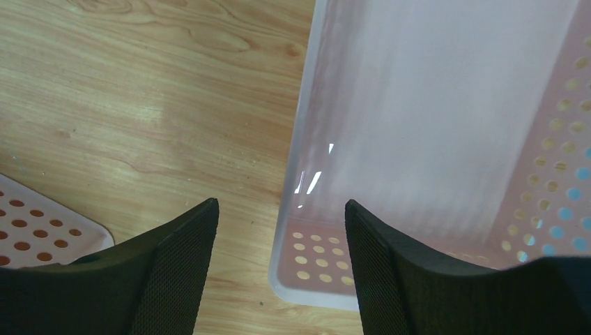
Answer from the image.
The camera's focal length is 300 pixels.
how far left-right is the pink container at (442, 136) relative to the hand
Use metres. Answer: The side offset from the fingertips to the pink container at (442, 136) works out to 0.129 m to the right.
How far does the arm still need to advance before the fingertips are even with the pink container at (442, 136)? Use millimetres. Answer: In the gripper's forward direction, the gap from the tips to the pink container at (442, 136) measures 97 mm.
